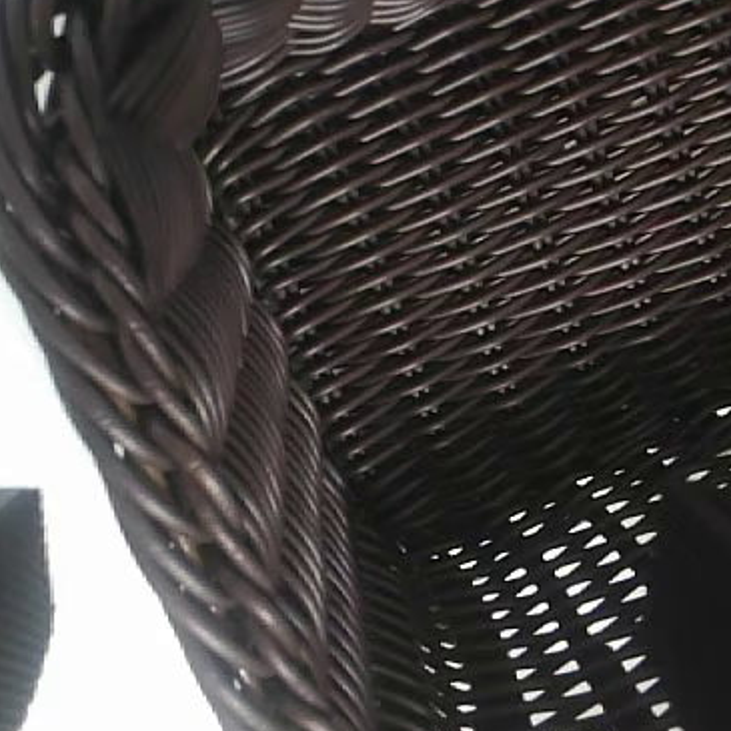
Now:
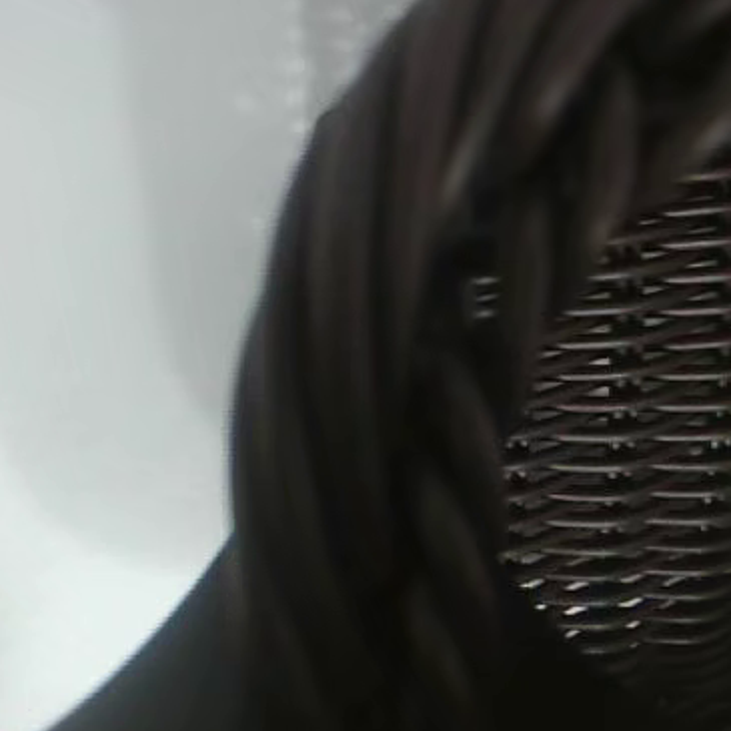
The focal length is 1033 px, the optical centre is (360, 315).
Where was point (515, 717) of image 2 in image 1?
on the gripper
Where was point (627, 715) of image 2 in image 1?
on the gripper
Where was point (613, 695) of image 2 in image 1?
on the gripper
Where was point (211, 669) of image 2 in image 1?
on the gripper
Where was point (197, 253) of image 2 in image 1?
hidden
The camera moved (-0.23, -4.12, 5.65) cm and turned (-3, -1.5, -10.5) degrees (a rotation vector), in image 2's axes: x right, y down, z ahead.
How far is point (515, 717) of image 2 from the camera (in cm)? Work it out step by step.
Same point in image 1: it moves with the camera, so can't triangulate
Depth by eye ~ 7.7 cm
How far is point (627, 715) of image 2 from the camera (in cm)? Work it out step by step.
Same point in image 1: it moves with the camera, so can't triangulate
Depth by eye ~ 7.3 cm
